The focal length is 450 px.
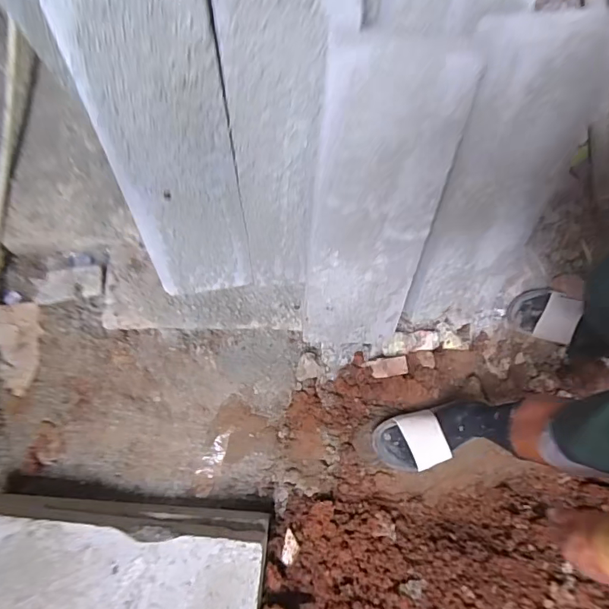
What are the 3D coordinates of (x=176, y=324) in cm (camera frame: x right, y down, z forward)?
(-29.1, 4.6, 102.3)

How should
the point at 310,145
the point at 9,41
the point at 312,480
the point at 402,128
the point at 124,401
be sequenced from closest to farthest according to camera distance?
the point at 402,128 → the point at 310,145 → the point at 312,480 → the point at 124,401 → the point at 9,41

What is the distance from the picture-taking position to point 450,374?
104.8cm

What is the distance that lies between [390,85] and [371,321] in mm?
465

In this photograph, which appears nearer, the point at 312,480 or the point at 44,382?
the point at 312,480

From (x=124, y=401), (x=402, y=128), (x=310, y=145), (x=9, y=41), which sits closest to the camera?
(x=402, y=128)

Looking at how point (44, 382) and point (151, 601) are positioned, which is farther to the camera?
point (44, 382)

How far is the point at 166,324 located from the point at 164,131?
1.519 feet

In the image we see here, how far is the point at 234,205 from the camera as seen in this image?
831 millimetres

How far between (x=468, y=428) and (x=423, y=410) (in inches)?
3.85

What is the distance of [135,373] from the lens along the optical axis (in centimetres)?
102.1

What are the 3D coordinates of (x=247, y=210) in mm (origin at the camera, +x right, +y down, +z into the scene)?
(-107, -175, 844)

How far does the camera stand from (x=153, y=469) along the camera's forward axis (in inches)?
37.91

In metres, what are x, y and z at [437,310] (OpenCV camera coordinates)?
(0.293, 0.013, 0.995)

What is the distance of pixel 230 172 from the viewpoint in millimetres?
773

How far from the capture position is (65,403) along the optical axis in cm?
101.8

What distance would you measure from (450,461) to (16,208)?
3.712 ft

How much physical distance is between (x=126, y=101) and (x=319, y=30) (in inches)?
11.45

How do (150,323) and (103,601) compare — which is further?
(150,323)

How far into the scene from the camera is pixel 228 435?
3.221 feet

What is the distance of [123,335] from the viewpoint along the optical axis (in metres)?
1.040

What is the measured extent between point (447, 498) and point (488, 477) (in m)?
0.095

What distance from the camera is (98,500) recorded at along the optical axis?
0.938 m
